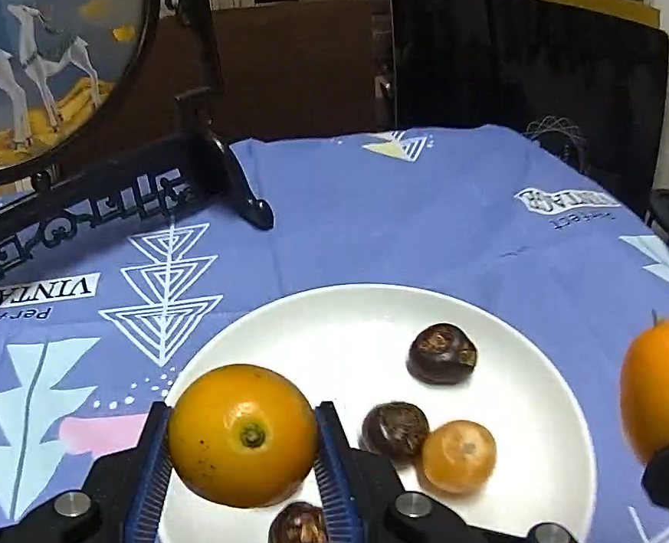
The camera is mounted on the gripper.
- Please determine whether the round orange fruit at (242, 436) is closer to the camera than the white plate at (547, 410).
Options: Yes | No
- Yes
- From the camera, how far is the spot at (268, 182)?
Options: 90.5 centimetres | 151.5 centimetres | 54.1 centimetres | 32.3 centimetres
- 54.1 centimetres
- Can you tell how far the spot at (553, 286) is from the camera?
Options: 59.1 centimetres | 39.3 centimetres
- 39.3 centimetres
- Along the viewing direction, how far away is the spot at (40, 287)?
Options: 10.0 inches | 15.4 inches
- 15.4 inches
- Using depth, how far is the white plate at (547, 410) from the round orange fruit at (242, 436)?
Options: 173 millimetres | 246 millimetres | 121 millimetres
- 246 millimetres
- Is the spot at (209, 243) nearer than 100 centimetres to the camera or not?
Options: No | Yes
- Yes
